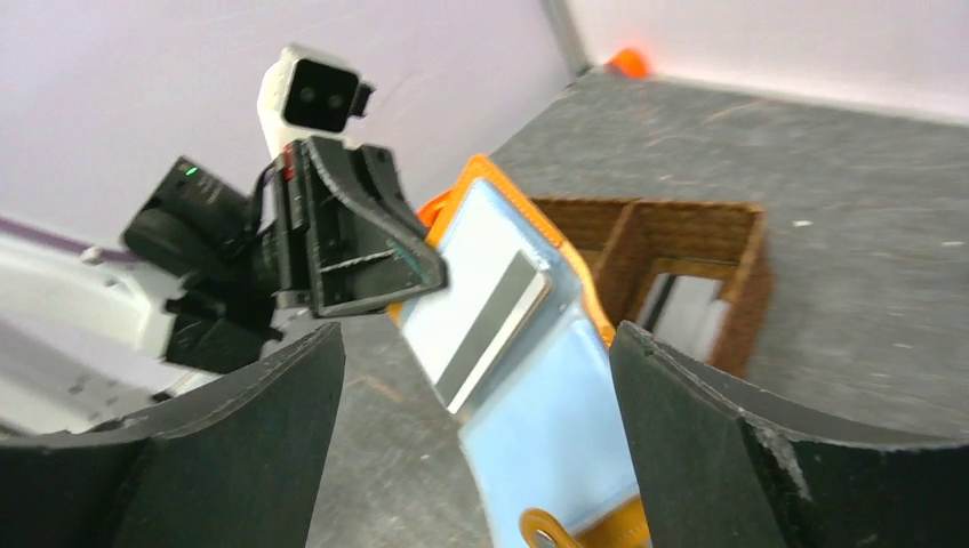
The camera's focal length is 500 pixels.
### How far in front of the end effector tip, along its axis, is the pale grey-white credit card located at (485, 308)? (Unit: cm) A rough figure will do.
It's 4 cm.

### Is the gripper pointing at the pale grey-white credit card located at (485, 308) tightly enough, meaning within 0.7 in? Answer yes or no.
No.

